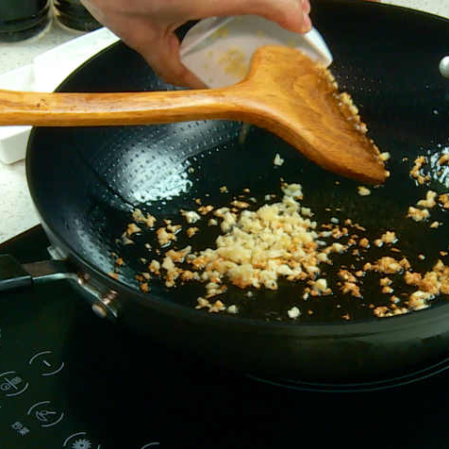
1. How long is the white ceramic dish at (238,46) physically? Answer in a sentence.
It's about 3.6 inches long.
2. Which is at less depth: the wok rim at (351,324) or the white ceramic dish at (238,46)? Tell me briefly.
Should be the wok rim.
